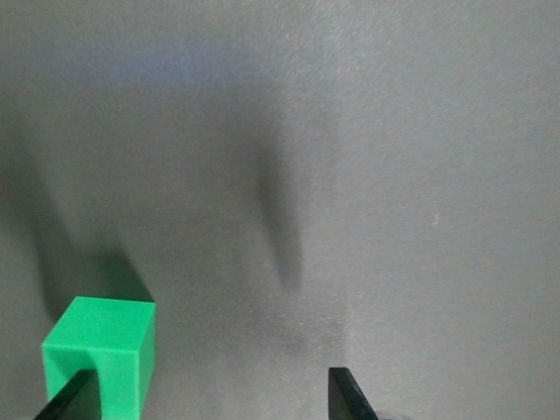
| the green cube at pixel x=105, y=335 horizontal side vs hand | left |
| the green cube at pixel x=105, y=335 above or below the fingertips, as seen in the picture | above |
